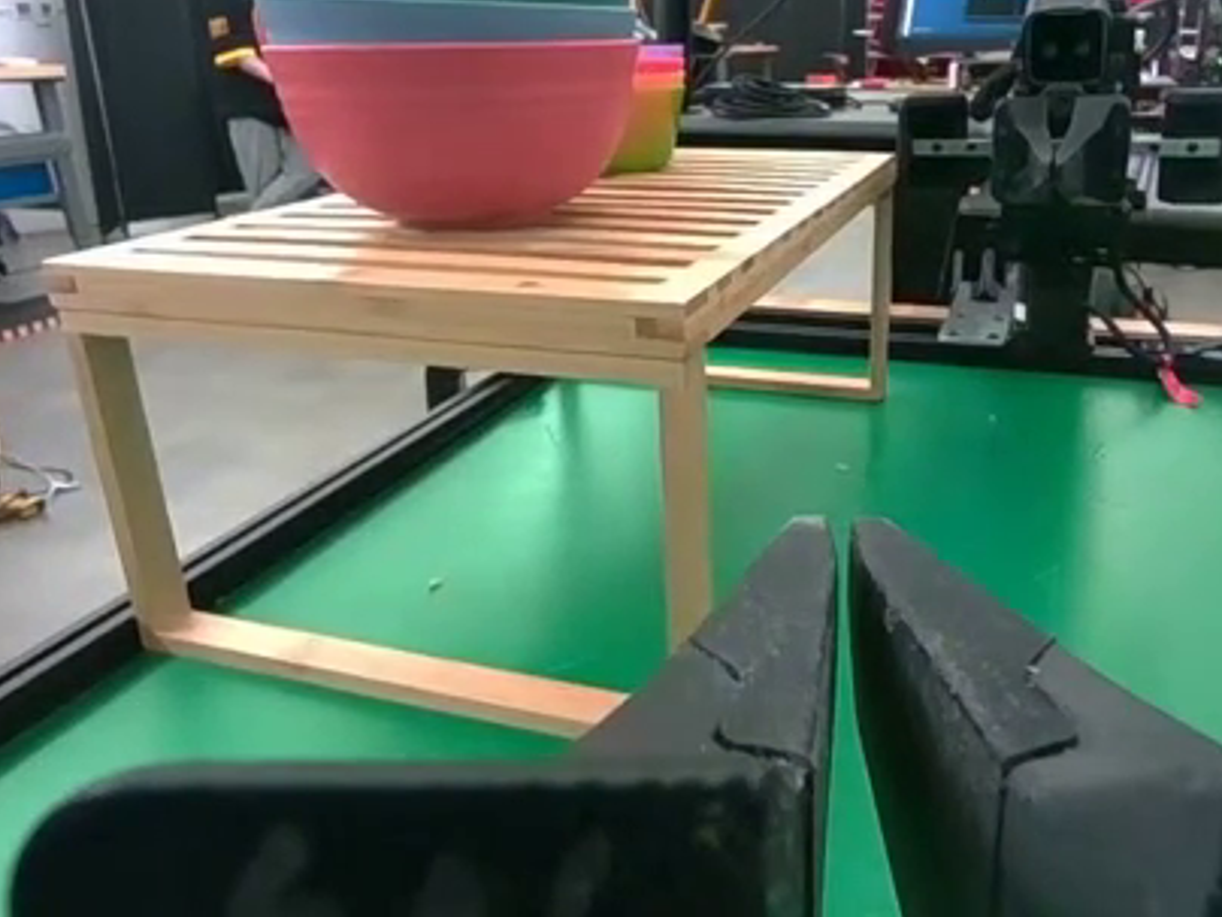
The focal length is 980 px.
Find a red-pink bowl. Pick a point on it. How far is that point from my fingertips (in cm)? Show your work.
Where the fingertips would meet: pixel (843, 558), depth ≈ 11.0 cm
Red-pink bowl: pixel (458, 134), depth ≈ 35.0 cm
Ahead = object depth - fingertip depth = 35.0 - 11.0 = 24.0 cm
Right of the fingertips ≈ -11.5 cm
Down from the fingertips ≈ -10.9 cm
Distance = √(ahead² + right² + down²) = √(24.0² + (-11.5)² + (-10.9)²) = 28.8 cm
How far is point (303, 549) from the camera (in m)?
0.497
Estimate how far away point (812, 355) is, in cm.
78.6
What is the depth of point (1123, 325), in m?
0.773
